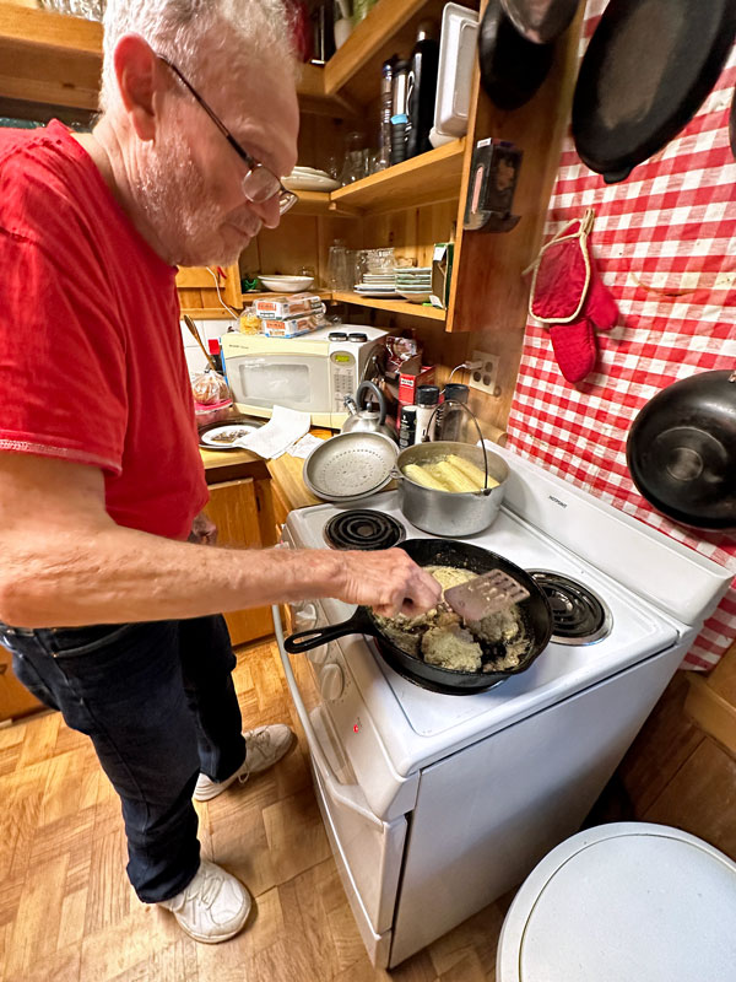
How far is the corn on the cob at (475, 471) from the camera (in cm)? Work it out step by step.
Edge pixels: (452, 454), (491, 489)
True span ≈ 12.6 cm
Span in pixels = √((491 − 452)² + (489 − 454)²) = 52 px
Focal length ≈ 420 px
Distance = focal length × true span / span in pixels = 420 × 12.6 / 52 = 101.8 cm
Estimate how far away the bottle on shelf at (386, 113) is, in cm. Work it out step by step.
Edge pixels: (388, 59), (382, 168)
True span ≈ 28.9 cm
Span in pixels = √((388 − 382)² + (168 − 59)²) = 109 px
Distance = focal length × true span / span in pixels = 420 × 28.9 / 109 = 111.4 cm
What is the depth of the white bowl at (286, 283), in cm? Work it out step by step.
Edge pixels: (261, 283), (314, 283)
True span ≈ 20.8 cm
Span in pixels = 314 − 261 = 53 px
Distance = focal length × true span / span in pixels = 420 × 20.8 / 53 = 164.8 cm
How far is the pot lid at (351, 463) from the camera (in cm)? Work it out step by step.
Edge pixels: (303, 468), (396, 467)
True span ≈ 25.2 cm
Span in pixels = √((396 − 303)² + (468 − 467)²) = 93 px
Distance = focal length × true span / span in pixels = 420 × 25.2 / 93 = 113.8 cm
